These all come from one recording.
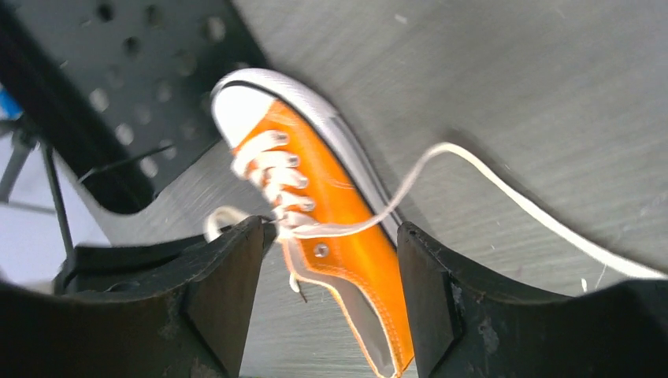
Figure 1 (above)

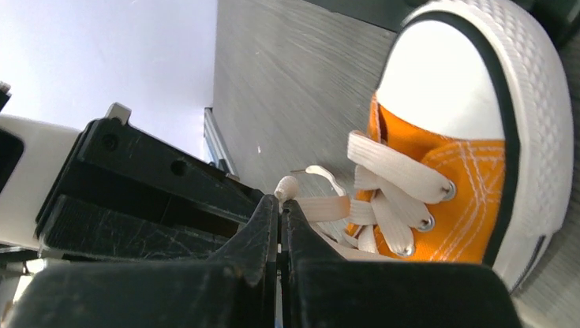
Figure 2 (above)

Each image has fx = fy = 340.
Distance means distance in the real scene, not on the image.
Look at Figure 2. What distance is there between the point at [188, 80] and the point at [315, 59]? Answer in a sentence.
The distance is about 21.8 inches.
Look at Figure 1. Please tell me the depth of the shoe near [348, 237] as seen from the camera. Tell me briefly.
Roughly 9.1 inches.
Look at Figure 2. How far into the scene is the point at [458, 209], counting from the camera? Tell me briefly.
5.1 inches.
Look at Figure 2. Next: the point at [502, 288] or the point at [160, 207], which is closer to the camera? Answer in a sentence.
The point at [502, 288] is nearer.
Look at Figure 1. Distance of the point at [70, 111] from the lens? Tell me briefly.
About 15.2 inches.
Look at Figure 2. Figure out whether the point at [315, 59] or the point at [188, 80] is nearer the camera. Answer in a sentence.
Pretty sure it's the point at [315, 59].
